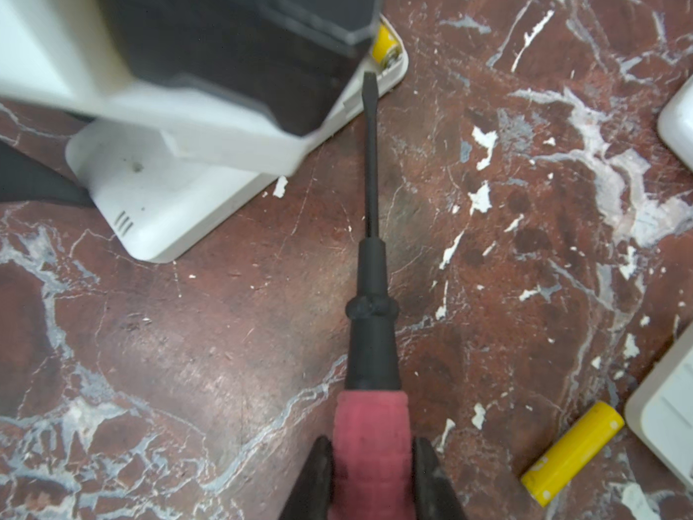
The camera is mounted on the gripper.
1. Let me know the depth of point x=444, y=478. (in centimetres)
About 7.5 cm.
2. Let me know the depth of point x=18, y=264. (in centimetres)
About 14.3 cm.
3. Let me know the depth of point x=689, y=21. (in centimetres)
About 13.9 cm.
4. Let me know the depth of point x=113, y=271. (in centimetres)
About 14.1 cm.
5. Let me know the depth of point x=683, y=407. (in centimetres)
About 12.3 cm.
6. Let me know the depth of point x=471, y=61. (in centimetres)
About 14.2 cm.
